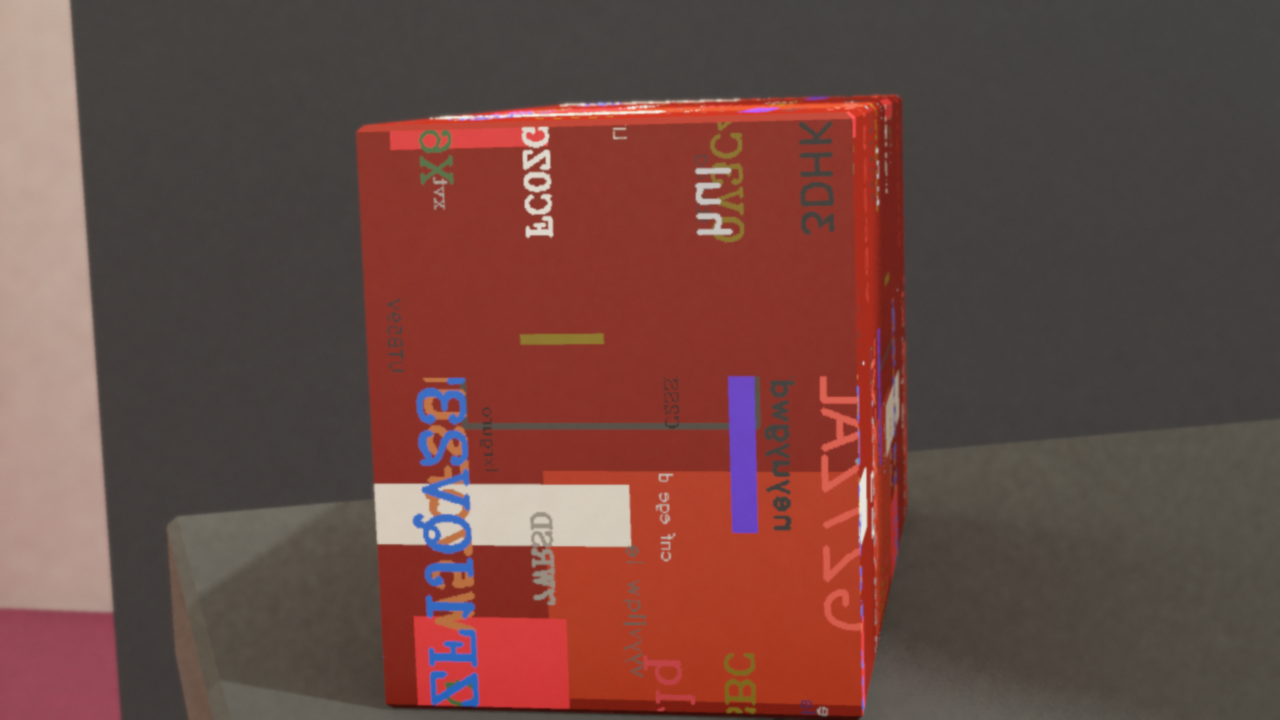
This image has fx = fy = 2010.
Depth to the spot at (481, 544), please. 26.5cm
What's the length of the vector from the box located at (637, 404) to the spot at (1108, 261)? 46.1cm
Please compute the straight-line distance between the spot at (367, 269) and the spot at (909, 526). 14.2cm
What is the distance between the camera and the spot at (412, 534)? 26.7cm
